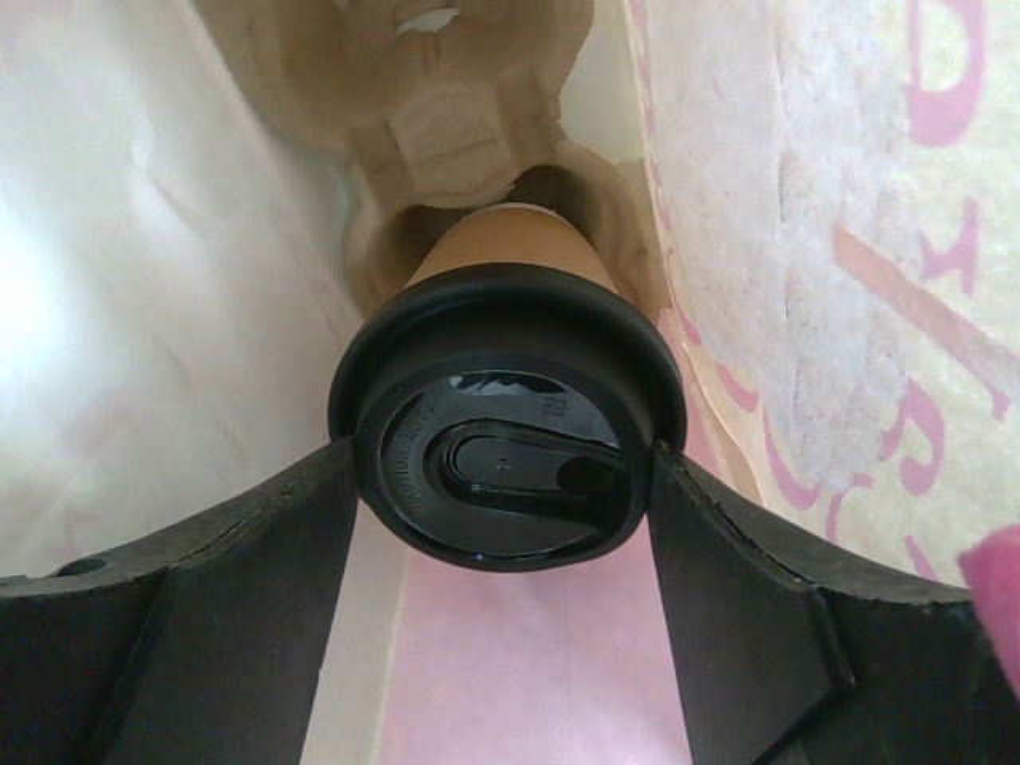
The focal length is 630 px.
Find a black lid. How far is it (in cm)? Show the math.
Position in the image: (504, 397)
Edges: (361, 333), (646, 495)
Size in pixels = √((646 - 361)² + (495 - 333)²) = 328 px
Actual size ≈ 7.4 cm
Depth = focal length × actual size / size in pixels = 630 × 7.4 / 328 = 14.2 cm
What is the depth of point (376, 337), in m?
0.140
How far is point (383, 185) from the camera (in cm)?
21.9
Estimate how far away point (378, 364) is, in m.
0.142
